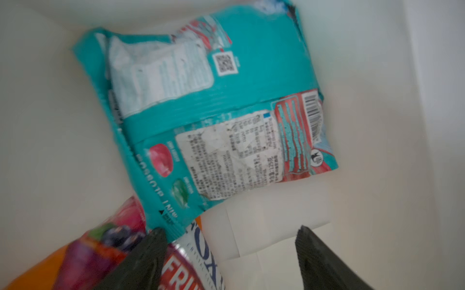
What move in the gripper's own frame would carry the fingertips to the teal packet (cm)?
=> 1.0 left; 7.1 up; 1.9 forward
